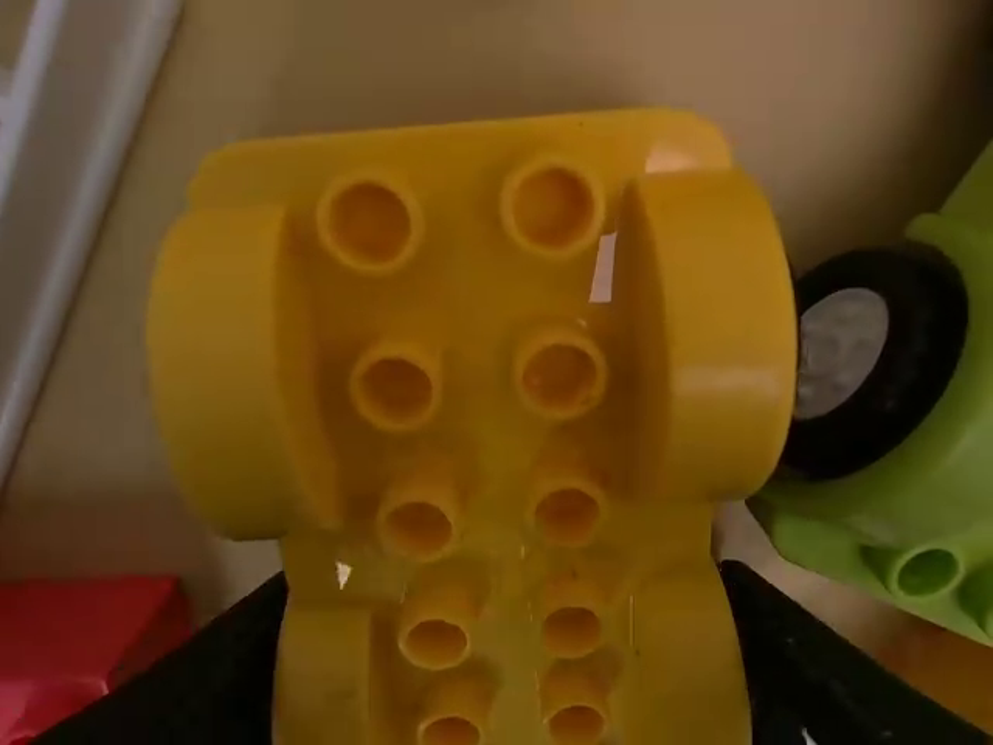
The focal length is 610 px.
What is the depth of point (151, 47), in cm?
6.7
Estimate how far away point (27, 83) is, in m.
0.058
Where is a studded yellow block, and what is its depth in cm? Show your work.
Position in the image: (483, 326)
Edges: (160, 426), (787, 426)
Size in pixels = 787 - 160 = 627 px
Real size ≈ 5.6 cm
Distance from the camera = focal length · real size / size in pixels = 610 · 5.6 / 627 = 5.4 cm
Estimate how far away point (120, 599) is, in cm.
9.2
